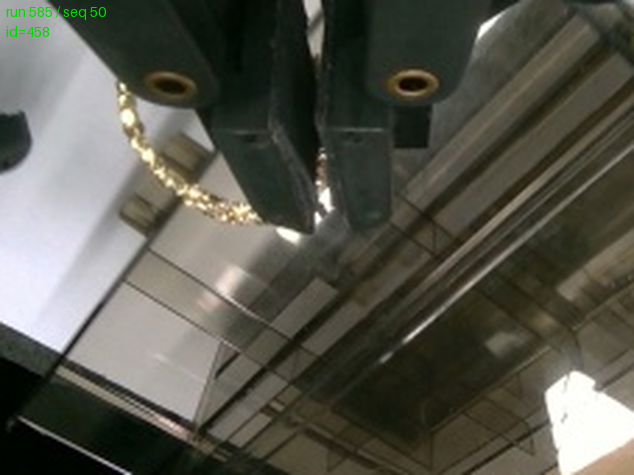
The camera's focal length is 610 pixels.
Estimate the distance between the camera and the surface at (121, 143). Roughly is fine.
Around 0.27m
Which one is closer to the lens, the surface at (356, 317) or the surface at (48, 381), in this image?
The surface at (356, 317)
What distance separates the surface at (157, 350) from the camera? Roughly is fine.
Around 0.34m
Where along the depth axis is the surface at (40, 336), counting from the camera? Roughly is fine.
Around 0.35m
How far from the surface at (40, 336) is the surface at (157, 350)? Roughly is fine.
Around 0.06m
